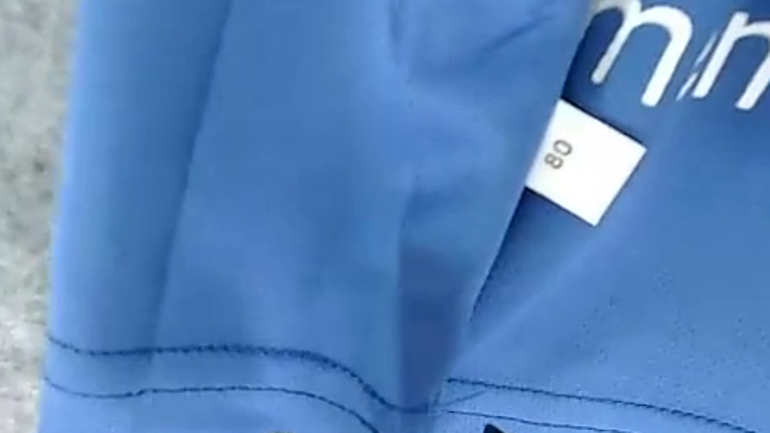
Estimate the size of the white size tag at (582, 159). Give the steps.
Physical size ≈ 1.6 cm
Edge pixels: (556, 205), (603, 123)
Apparent size = √((603 - 556)² + (205 - 123)²) = 95 px
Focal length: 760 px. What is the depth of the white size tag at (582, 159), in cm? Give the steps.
Depth = focal length × physical size / apparent size = 760 × 1.6 / 95 = 12.8 cm
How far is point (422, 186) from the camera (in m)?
0.140
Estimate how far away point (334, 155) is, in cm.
13.8
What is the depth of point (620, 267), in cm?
15.2
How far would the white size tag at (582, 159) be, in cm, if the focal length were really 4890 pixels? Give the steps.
Depth = focal length × physical size / apparent size = 4890 × 1.6 / 95 = 82.4 cm
